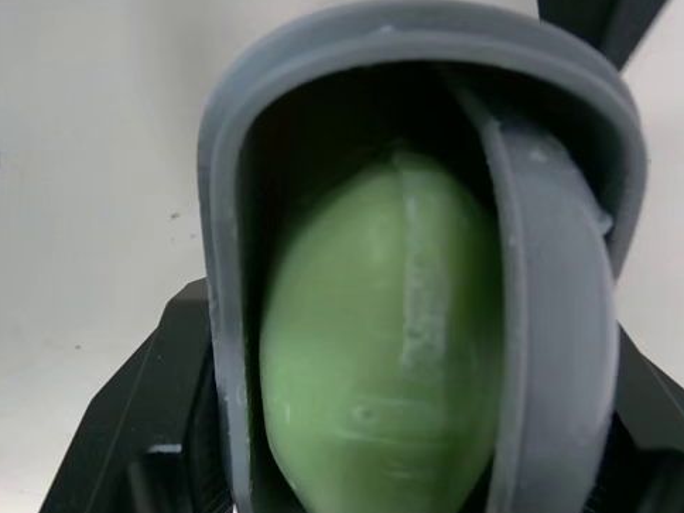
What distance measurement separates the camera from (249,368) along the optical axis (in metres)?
0.061

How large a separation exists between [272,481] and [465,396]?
2.8cm

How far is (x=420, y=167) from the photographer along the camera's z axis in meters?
0.055

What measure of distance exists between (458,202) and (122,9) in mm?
112

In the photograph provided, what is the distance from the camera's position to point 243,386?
0.060 meters

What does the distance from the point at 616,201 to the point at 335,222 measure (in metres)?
0.031

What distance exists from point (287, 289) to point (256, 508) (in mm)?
29

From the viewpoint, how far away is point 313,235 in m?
0.056

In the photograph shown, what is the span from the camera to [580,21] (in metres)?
0.063

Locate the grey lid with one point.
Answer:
(539,327)

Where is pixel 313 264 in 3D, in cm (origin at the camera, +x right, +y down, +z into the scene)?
(-0.3, 0.1, 5.5)

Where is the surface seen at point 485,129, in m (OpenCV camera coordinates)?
(0.014, -0.012, 0.054)

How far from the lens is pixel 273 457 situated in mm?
62

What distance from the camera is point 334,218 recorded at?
0.182 feet

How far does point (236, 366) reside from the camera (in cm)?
5.9
